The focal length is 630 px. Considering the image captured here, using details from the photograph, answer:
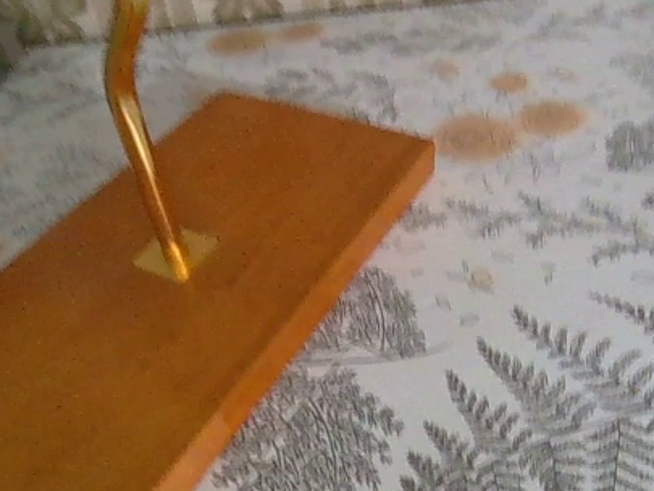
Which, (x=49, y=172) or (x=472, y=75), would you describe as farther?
(x=472, y=75)

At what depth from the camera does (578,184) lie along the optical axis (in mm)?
275

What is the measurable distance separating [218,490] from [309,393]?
0.043 m

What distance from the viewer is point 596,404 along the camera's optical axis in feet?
0.642

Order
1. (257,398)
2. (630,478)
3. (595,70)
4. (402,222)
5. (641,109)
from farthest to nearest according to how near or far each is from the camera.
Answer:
1. (595,70)
2. (641,109)
3. (402,222)
4. (257,398)
5. (630,478)

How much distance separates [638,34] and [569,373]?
24.9cm

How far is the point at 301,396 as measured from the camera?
0.210 m

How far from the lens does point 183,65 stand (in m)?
0.399

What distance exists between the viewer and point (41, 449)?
0.185 meters

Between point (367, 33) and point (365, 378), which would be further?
point (367, 33)

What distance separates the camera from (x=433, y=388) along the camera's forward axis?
20.7cm

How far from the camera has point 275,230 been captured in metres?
0.248

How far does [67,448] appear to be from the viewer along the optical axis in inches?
7.25

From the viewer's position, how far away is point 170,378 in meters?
0.199

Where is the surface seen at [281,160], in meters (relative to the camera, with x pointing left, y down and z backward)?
(0.020, -0.037, -0.281)

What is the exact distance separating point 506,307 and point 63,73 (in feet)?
1.063

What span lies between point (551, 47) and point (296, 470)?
289 mm

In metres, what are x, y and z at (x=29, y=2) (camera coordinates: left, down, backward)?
(0.203, -0.165, -0.439)

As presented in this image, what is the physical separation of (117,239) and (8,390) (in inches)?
2.89

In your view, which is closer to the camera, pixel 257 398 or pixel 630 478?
pixel 630 478

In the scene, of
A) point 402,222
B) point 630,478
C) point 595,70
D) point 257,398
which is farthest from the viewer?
point 595,70

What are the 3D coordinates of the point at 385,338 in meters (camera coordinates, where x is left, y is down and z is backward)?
(-0.021, 0.034, -0.225)

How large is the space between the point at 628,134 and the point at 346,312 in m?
0.167
